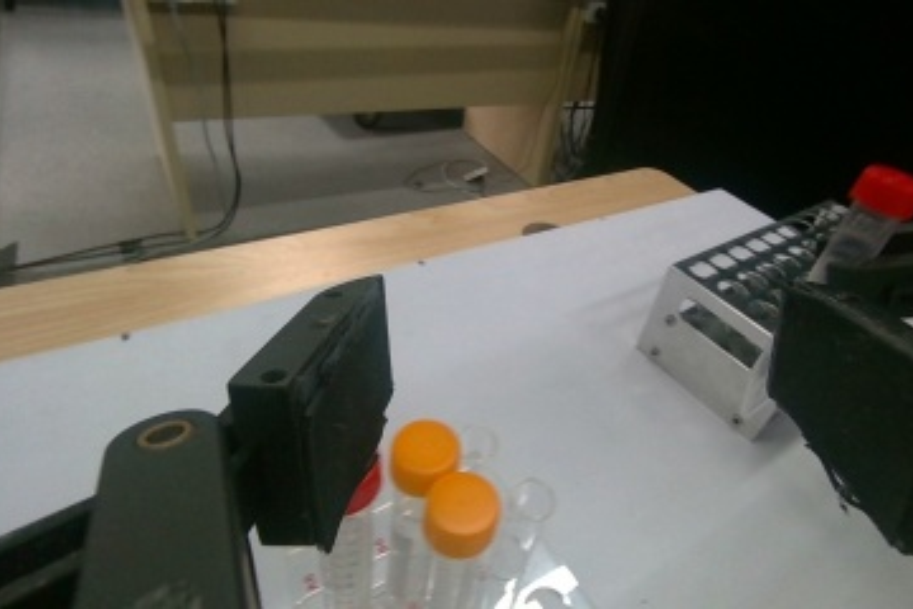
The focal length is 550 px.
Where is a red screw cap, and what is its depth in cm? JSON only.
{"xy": [888, 191], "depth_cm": 18.6}
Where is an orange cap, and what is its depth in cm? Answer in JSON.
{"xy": [462, 498], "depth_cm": 14.9}
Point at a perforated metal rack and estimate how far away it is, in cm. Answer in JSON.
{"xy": [713, 318], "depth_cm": 35.8}
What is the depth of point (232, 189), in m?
1.740
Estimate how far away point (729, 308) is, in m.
0.333
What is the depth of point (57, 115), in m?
1.934
